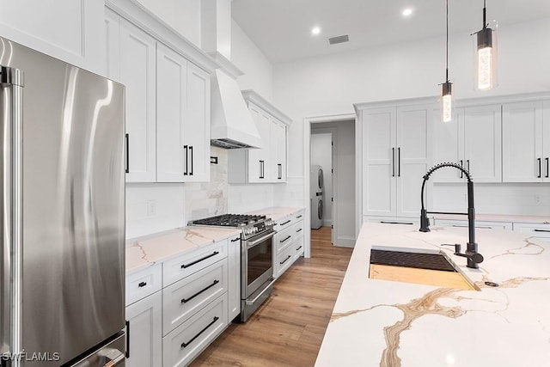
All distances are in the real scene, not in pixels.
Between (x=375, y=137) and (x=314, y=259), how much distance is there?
2282mm

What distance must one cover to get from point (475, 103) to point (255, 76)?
10.5 ft

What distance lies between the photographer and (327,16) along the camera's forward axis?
12.3ft

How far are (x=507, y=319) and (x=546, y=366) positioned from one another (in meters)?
0.24

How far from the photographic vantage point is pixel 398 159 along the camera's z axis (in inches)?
156

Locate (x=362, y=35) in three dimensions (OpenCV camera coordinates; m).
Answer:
(1.32, -2.23, 4.23)

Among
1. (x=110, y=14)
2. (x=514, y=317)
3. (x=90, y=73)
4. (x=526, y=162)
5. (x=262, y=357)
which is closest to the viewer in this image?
(x=514, y=317)

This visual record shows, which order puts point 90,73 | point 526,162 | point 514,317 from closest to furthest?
point 514,317, point 90,73, point 526,162

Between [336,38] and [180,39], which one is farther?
[336,38]

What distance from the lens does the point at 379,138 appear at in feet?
13.4

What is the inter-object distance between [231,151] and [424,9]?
306 cm

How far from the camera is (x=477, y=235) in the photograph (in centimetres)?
218

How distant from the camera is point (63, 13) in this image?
1.19 metres

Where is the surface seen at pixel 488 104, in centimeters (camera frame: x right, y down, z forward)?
(288, -107, 378)

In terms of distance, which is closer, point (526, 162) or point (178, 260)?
point (178, 260)

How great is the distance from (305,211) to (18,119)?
4373 millimetres

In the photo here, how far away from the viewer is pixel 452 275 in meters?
1.43

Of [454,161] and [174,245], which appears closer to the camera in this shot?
[174,245]

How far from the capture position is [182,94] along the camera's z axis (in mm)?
2359

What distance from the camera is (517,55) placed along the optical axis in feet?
12.8

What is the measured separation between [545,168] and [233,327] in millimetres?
4251

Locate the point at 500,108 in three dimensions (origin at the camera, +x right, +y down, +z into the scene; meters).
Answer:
(3.02, -1.00, 3.74)

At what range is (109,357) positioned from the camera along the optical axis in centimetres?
113
